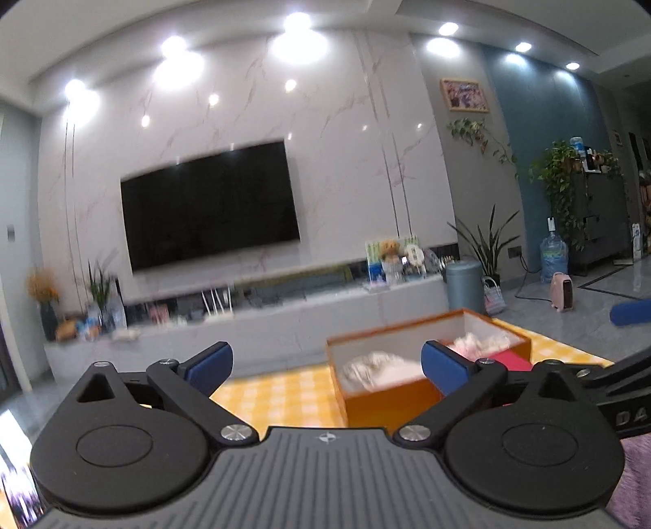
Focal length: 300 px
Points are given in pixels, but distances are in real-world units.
Find the distance between the point at column 427, row 121 and the point at column 456, row 226. Roughly is fine. Spell it out.
Answer:
eighty-six centimetres
For this image, determine the depth of the point at column 415, row 204. Roughly is fine. Spell it out.
Answer:
two hundred fourteen centimetres
Quick one: depth of the point at column 142, row 88? Roughly is fine. Spell it out.
Answer:
one hundred seventy-eight centimetres
Under 100 centimetres from the camera, the point at column 427, row 121?
Answer:
no
Depth estimate for the point at column 289, row 216, please. Roughly is fine. Spell it out.
Answer:
one hundred ninety-four centimetres
Please report the distance between the lens and the point at column 456, row 226. Roughly is fine. Spell it out.
Answer:
two hundred nineteen centimetres
